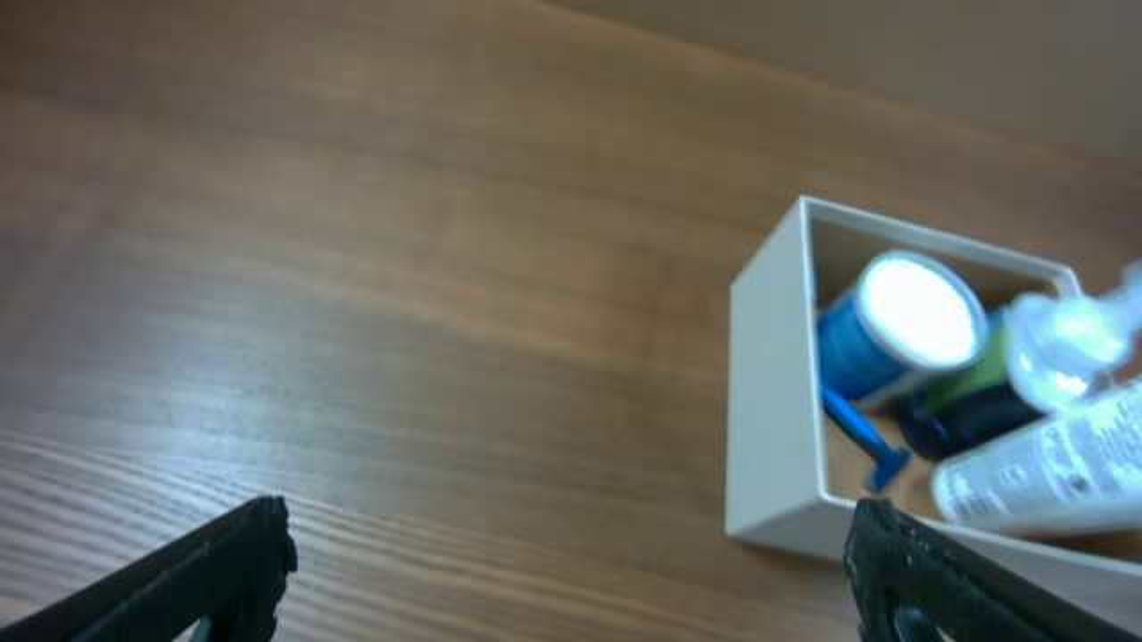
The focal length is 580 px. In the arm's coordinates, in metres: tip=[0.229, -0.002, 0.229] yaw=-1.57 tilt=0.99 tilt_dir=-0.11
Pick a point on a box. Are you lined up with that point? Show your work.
Box: at (798, 469)
Going straight down, the gripper lands at: (490, 611)
Offset right in the picture ≈ 0.138 m
Offset up in the picture ≈ 0.060 m
Picture right, in the arm's axes = (cos(yaw), sin(yaw)) = (cos(-1.57), sin(-1.57)) = (0.001, -1.000)
Picture up, in the arm's axes = (-sin(yaw), cos(yaw)) = (1.000, 0.001)
Move = offset right * picture right + offset up * picture up = 0.138 * (0.001, -1.000) + 0.060 * (1.000, 0.001) = (0.060, -0.138) m
New position = tip + move = (0.229, -0.002) + (0.060, -0.138) = (0.289, -0.140) m
Distance to move = sqrt(0.060^2 + (-0.138)^2) = 0.150 m
Lined up (within 0.02 m)? 0.150 >= 0.02, so no
